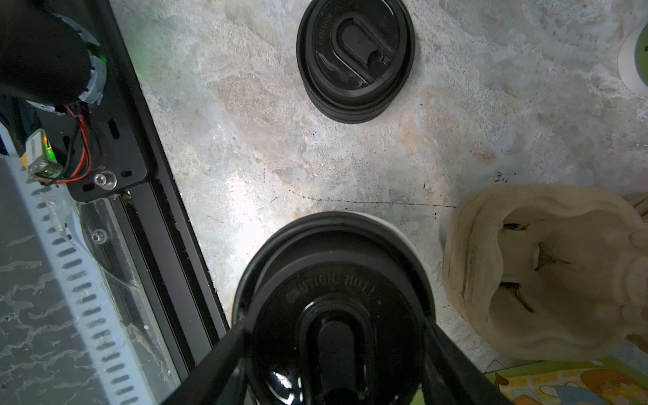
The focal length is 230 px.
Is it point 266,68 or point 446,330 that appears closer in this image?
point 266,68

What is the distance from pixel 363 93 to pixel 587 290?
202 mm

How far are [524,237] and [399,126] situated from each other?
0.132 m

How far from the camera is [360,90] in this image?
6.45 inches

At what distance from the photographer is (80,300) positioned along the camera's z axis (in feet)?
0.681

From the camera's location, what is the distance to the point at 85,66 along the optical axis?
0.570 ft

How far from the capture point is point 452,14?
202 mm

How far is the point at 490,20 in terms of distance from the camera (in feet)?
0.667

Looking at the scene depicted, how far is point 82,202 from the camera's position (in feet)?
0.655

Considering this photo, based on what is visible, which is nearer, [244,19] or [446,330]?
[244,19]

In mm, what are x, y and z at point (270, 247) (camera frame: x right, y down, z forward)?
(-25, 18, 93)

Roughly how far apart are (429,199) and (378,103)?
9.6cm

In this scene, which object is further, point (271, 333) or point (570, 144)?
point (570, 144)

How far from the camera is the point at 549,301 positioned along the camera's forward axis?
170 millimetres

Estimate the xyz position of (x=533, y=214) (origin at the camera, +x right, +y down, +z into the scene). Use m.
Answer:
(0.134, 0.010, 0.154)

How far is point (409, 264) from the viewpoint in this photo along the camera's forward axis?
0.303 ft

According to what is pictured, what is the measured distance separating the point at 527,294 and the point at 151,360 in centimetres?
33.0
